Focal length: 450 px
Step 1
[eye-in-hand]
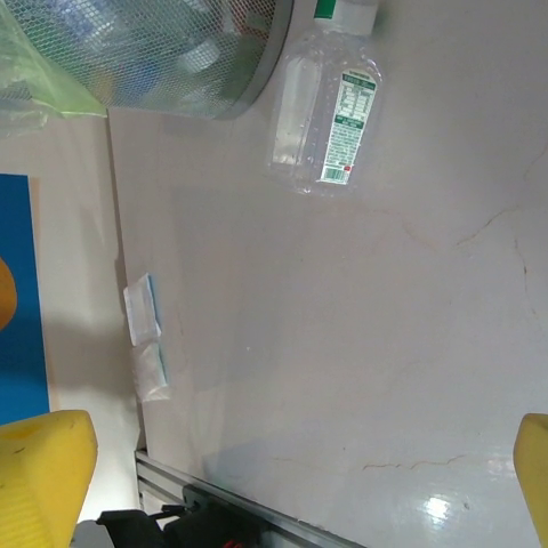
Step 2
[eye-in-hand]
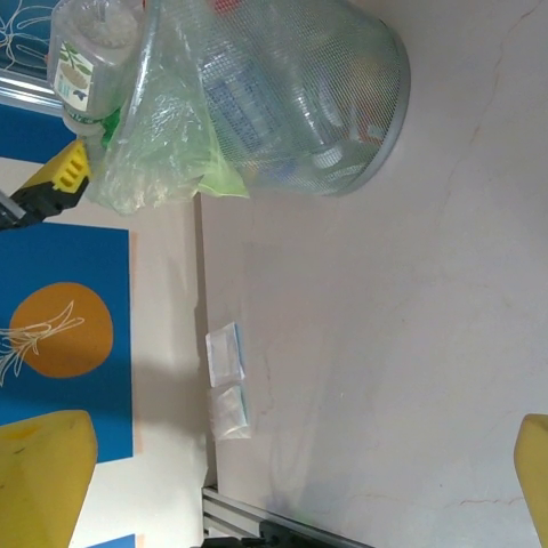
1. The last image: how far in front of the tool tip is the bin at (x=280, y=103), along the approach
roughly 35.1 cm
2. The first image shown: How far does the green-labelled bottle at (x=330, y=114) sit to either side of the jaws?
right: 1.7 cm
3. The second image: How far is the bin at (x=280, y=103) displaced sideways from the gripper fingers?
left: 2.1 cm
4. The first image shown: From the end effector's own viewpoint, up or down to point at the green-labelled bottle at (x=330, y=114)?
up
